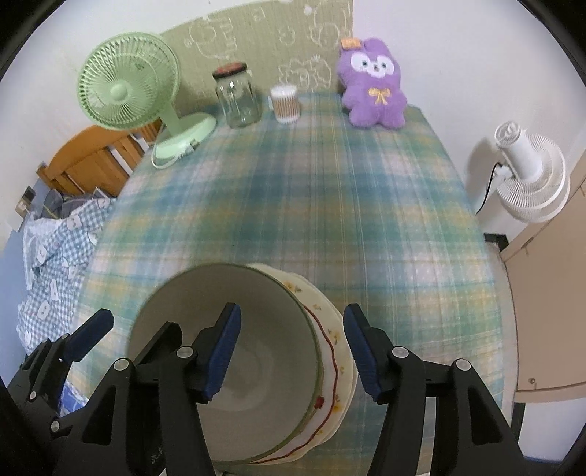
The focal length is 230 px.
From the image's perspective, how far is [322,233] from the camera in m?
0.285

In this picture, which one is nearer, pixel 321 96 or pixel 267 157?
pixel 267 157

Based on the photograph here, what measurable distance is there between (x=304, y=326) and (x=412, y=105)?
59.8cm

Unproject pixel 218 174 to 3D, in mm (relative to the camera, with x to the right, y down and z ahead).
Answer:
(-128, -134, 366)

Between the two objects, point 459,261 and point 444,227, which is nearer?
point 459,261

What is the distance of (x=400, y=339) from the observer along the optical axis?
0.212 metres

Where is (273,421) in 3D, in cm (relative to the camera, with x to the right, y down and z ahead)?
(-1.0, 9.2, 9.6)

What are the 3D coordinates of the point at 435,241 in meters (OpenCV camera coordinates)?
(0.194, -0.013, 0.259)

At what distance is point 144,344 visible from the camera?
0.379 feet

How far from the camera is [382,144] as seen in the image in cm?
35.7

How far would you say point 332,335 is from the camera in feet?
0.601

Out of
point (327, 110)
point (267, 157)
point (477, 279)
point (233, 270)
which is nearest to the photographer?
point (233, 270)

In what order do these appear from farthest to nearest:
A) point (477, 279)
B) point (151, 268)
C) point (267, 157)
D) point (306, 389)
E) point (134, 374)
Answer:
point (267, 157), point (151, 268), point (477, 279), point (306, 389), point (134, 374)

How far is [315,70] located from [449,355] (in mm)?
597

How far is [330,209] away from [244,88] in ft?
0.987

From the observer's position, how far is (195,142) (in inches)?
16.26

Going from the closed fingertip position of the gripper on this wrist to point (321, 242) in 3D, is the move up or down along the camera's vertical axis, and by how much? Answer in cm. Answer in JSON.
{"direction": "up", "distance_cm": 4.7}

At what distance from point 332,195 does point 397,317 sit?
7.34 inches

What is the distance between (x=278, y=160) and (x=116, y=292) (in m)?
0.352

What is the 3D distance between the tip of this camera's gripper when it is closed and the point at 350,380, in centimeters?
9.8

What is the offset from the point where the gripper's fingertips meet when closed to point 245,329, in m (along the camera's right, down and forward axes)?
(-0.031, 0.015, 0.009)

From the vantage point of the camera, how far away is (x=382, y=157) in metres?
0.341

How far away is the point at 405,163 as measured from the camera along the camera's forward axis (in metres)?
0.330

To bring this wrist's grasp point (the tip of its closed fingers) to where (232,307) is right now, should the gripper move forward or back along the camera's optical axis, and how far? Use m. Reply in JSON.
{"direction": "back", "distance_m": 0.021}

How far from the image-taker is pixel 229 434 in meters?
0.092

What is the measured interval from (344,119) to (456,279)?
0.373 meters

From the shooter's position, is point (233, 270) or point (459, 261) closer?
point (233, 270)
